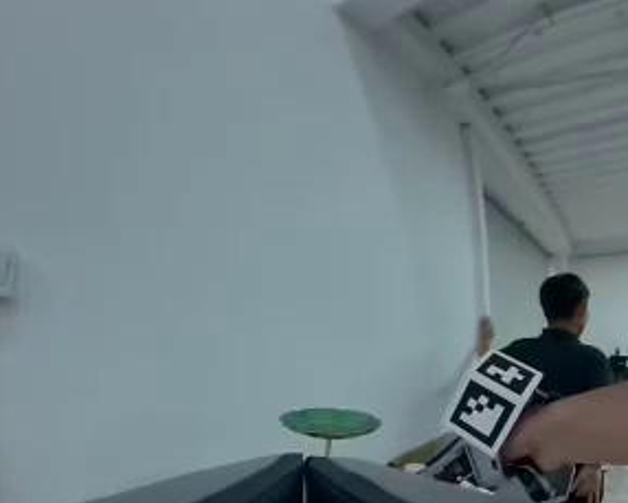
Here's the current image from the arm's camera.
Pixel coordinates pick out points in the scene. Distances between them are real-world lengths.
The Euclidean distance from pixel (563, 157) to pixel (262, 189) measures 2.894 meters.
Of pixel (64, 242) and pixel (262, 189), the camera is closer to pixel (64, 242).
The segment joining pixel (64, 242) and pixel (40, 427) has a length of 0.328 meters.
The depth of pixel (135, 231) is 0.597 meters.
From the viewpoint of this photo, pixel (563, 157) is 2.483 meters away.
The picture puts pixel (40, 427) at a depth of 0.414 meters.
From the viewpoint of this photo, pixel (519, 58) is 1.633 meters away.
